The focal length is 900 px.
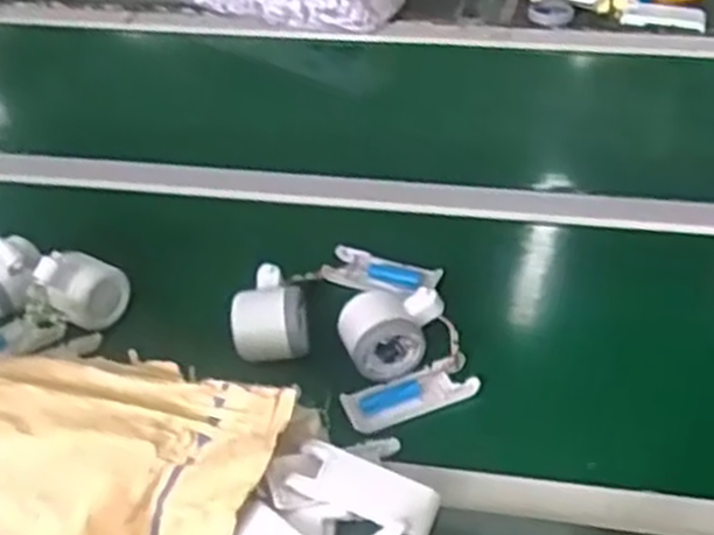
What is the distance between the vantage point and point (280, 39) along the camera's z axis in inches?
51.03

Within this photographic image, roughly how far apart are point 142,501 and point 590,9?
92.6 centimetres

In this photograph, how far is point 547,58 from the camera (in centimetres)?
124.0

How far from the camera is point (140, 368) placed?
60.4 cm

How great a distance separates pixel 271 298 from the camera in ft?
2.50

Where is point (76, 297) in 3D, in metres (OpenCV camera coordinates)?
(-0.241, 0.029, 0.820)

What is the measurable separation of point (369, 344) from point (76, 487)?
0.804 ft

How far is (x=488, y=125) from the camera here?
134.8cm

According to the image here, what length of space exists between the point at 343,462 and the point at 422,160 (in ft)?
2.72

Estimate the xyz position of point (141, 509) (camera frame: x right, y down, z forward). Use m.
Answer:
(-0.135, 0.155, 0.583)

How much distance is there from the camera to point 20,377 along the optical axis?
582 mm

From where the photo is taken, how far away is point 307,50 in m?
1.32

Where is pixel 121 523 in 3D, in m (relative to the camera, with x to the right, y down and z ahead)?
(-0.146, 0.163, 0.578)

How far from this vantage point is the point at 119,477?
1.882 ft

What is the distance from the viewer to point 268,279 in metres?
0.79

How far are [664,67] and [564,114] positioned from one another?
0.16 m

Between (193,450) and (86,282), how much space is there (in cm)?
30.6
